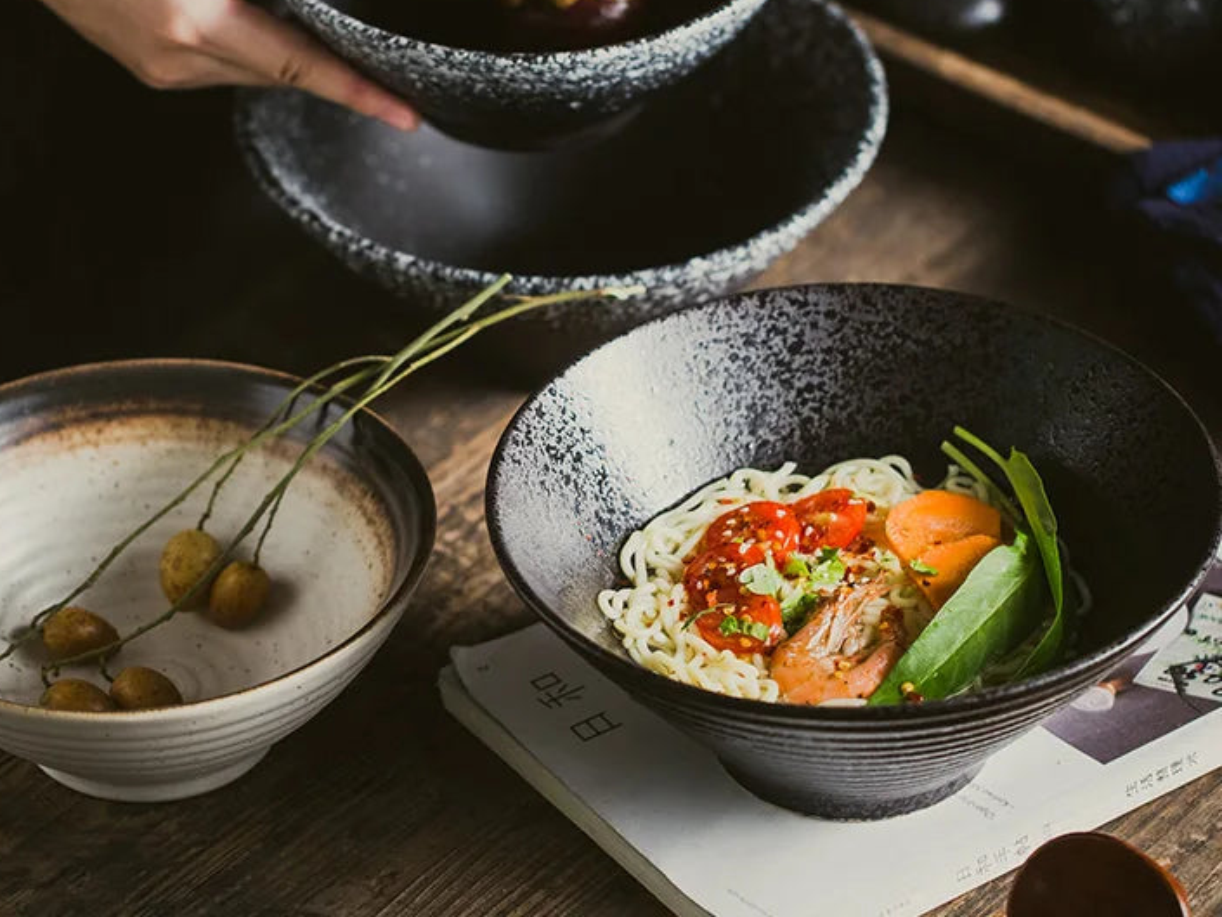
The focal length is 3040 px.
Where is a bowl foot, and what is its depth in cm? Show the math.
Pixel: (846, 803)
Edges: (727, 770), (959, 791)
Size in the image = √((959 − 727)² + (791 − 770)²) = 233 px
Actual size ≈ 6.6 cm
Depth = focal length × actual size ÷ size in the image = 3040 × 6.6 ÷ 233 = 86.1 cm
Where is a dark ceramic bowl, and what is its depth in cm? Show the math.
Pixel: (597, 191)
Edges: (311, 233), (883, 134)
Size in the image = √((883 − 311)² + (233 − 134)²) = 581 px
Actual size ≈ 21.0 cm
Depth = focal length × actual size ÷ size in the image = 3040 × 21.0 ÷ 581 = 109.9 cm
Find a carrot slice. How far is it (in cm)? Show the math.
Pixel: (938, 522)
Edges: (886, 531), (997, 512)
Size in the image = √((997 − 886)² + (531 − 512)²) = 113 px
Actual size ≈ 3.4 cm
Depth = focal length × actual size ÷ size in the image = 3040 × 3.4 ÷ 113 = 91.5 cm
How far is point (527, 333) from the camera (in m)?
1.01
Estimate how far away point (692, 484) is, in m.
0.95
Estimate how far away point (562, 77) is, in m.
0.98
